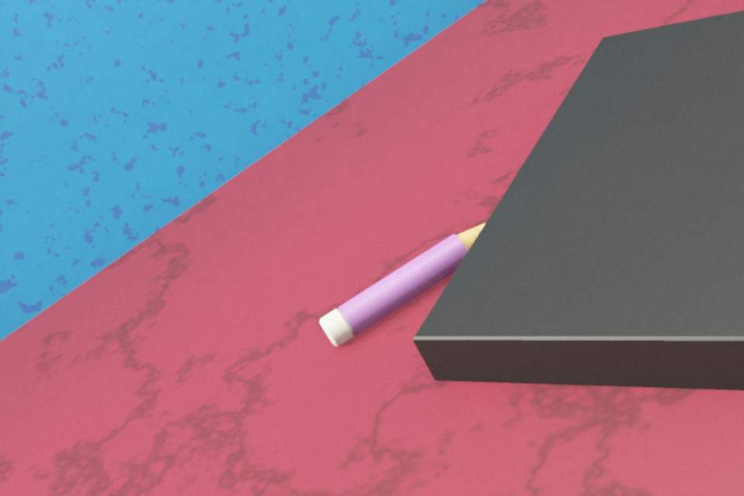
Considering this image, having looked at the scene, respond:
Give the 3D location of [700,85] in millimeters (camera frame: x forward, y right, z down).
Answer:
(391, 122, -60)

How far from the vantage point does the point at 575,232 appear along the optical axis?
0.349m

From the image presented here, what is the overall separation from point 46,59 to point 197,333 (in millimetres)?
281

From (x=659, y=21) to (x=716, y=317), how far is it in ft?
0.822

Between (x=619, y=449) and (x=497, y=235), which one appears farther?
(x=497, y=235)

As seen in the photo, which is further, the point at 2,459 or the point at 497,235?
the point at 2,459

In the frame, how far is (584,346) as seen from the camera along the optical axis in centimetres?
30.6

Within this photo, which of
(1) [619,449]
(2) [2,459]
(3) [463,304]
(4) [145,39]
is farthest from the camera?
(4) [145,39]

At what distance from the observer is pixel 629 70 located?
42.6cm

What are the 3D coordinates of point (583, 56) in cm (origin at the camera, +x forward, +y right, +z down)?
(50.5, 10.1, -9.2)

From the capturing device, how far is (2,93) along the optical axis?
0.643 m

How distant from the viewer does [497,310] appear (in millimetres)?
333

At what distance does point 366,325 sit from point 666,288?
0.124m

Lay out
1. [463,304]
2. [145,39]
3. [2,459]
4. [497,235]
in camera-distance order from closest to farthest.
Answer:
[463,304] → [497,235] → [2,459] → [145,39]

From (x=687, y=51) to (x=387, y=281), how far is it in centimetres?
15.1

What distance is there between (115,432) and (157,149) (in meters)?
0.318

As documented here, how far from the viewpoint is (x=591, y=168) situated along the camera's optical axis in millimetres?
378

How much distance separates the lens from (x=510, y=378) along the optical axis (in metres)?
0.332

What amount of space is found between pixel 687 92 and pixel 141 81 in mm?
398

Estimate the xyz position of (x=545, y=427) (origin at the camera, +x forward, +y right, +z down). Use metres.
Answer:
(0.311, 0.051, 0.053)

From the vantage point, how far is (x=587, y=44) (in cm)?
51.3

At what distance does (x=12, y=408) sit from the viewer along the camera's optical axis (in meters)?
0.472
